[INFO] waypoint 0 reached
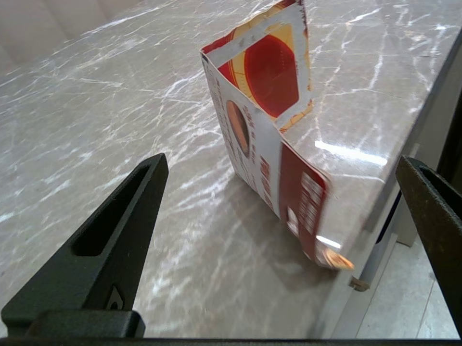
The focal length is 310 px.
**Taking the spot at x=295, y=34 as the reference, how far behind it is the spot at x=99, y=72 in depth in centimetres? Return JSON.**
{"value_cm": 24.1}

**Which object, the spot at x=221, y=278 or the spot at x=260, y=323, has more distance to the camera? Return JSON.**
{"value": "spot at x=221, y=278"}

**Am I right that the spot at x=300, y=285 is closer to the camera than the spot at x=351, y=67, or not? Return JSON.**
{"value": true}

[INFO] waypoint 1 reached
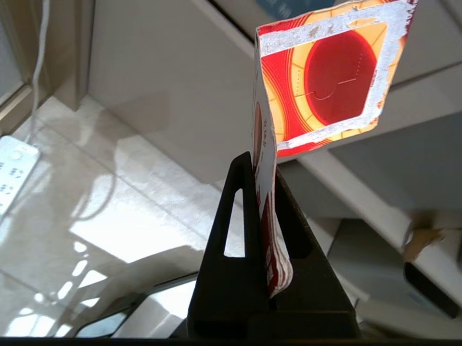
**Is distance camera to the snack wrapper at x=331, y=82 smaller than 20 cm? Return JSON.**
{"value": true}

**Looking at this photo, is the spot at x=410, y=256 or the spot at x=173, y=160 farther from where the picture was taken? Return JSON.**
{"value": "spot at x=173, y=160"}

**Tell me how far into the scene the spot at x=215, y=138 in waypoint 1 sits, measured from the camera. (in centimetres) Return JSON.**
{"value_cm": 63.5}

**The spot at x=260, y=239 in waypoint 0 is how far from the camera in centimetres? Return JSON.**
{"value_cm": 16.5}

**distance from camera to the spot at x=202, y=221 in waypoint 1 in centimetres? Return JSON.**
{"value_cm": 93.2}

